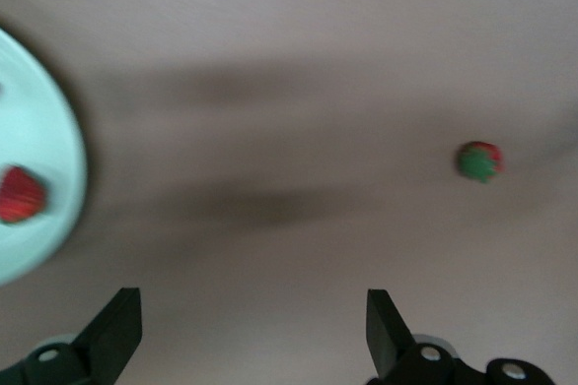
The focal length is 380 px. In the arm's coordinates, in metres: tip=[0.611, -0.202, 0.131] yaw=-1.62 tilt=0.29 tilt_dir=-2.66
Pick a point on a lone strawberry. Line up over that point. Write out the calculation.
Lone strawberry: at (478, 161)
Where the gripper would land: (238, 176)
Offset right in the image ≈ 0.190 m
Offset up in the image ≈ 0.002 m
Image right, in the arm's axes = (cos(yaw), sin(yaw)) = (cos(-1.62), sin(-1.62)) = (-0.049, -0.999)
Image up, in the arm's axes = (-sin(yaw), cos(yaw)) = (0.999, -0.049)
Move = offset right × image right + offset up × image up = 0.190 × (-0.049, -0.999) + 0.002 × (0.999, -0.049) = (-0.007, -0.190) m
Goal = tip + move = (0.611, -0.202) + (-0.007, -0.190) = (0.604, -0.392) m
Length of the move = √((-0.007)² + (-0.190)²) = 0.190 m
Lined up already (within 0.02 m)? 0.190 ≥ 0.02, so no
